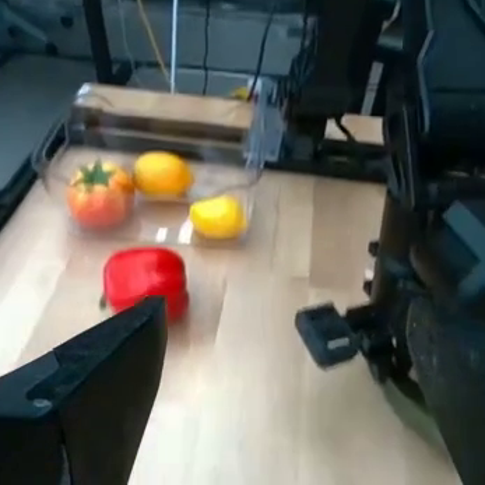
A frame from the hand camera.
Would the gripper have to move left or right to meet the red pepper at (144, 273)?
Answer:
left
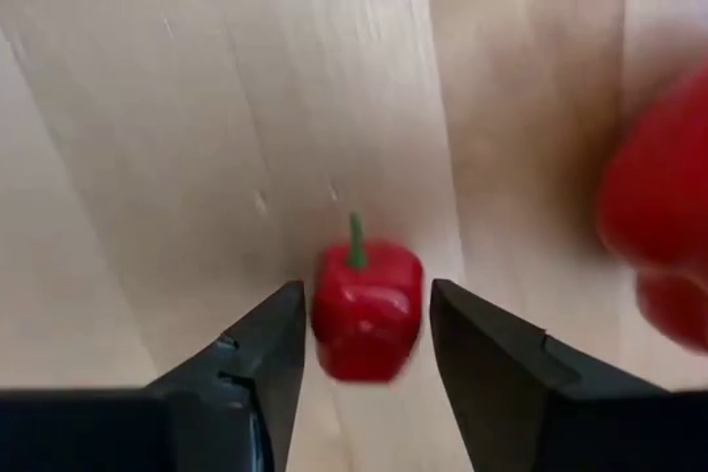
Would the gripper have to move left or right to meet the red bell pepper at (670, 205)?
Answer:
right
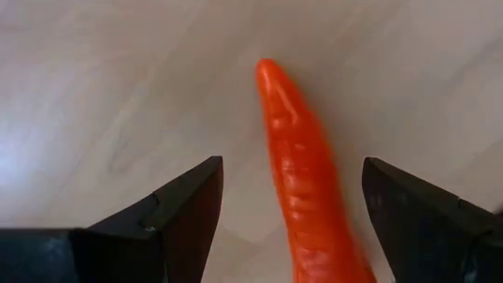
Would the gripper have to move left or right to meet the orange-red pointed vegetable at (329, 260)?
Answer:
right
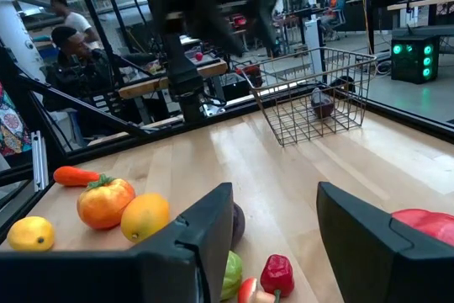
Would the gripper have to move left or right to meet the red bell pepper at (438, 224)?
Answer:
right
